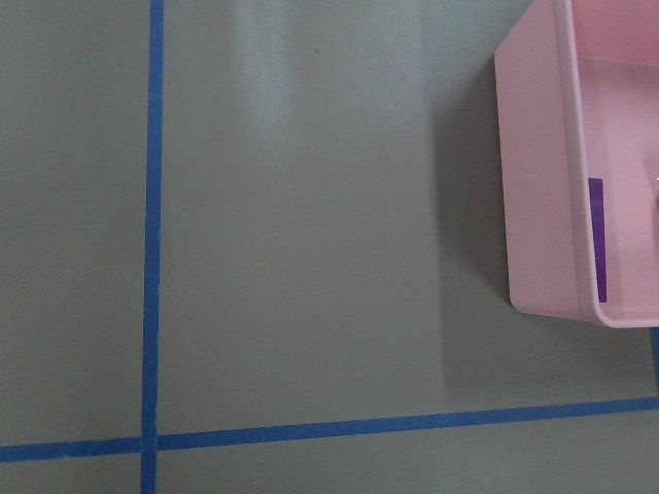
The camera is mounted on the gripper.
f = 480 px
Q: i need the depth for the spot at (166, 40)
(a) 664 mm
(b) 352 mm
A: b
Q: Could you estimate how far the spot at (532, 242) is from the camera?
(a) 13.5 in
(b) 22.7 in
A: a
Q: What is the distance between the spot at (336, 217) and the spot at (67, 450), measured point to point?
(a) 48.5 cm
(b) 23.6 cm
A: b
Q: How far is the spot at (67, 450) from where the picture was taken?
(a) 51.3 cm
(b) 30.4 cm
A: b
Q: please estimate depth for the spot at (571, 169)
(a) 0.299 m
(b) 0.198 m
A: a
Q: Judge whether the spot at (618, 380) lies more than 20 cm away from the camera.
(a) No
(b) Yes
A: b
